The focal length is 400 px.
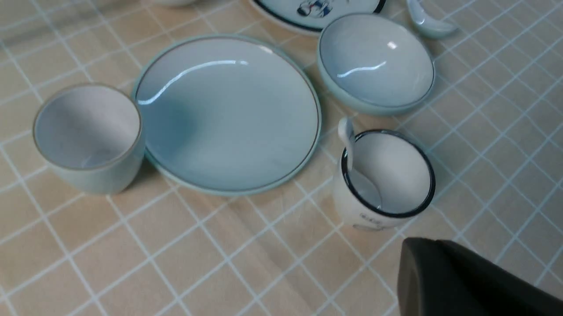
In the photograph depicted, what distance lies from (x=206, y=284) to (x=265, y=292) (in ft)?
0.16

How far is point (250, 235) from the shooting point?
1.129 ft

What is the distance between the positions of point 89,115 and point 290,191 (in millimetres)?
180

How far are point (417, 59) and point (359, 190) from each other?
193 mm

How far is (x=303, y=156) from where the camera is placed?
1.231ft

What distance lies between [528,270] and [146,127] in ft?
1.25

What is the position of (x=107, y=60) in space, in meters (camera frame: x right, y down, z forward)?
(-0.177, -0.104, 0.403)

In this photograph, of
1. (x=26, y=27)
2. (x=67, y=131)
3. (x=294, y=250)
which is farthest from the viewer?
(x=26, y=27)

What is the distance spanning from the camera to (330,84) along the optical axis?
1.351ft

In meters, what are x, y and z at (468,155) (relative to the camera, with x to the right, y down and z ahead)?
(0.202, -0.008, 0.435)

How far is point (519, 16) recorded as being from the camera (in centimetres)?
57.9

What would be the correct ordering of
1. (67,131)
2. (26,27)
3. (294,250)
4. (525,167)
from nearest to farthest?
(67,131) → (294,250) → (26,27) → (525,167)

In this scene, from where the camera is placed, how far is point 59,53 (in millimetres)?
396

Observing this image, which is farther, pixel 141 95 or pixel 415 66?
pixel 415 66

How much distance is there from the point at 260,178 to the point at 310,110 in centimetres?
9.3

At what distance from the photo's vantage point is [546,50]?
55.3 centimetres

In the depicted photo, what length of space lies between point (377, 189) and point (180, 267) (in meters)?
0.19

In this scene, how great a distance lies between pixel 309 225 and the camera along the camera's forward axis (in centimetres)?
35.9

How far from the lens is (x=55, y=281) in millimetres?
300

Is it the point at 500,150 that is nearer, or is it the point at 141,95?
the point at 141,95

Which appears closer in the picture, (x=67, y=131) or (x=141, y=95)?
(x=67, y=131)

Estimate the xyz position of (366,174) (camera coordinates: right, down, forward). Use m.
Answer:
(0.077, 0.011, 0.368)

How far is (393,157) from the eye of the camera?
0.34 m
